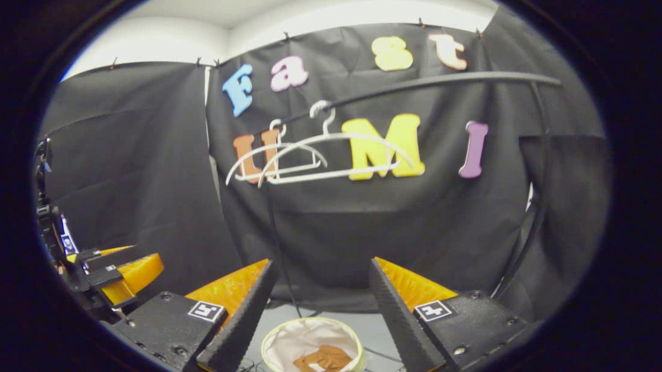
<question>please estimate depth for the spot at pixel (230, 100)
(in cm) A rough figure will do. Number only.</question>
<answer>102</answer>
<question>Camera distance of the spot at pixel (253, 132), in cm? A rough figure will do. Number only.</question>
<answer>100</answer>
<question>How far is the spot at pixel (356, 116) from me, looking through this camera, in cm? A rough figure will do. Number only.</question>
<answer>84</answer>
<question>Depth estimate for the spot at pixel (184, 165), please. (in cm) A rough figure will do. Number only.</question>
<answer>87</answer>
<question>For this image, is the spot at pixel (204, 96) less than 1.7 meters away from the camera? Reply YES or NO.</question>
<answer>YES</answer>
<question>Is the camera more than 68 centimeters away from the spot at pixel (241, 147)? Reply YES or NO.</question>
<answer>YES</answer>
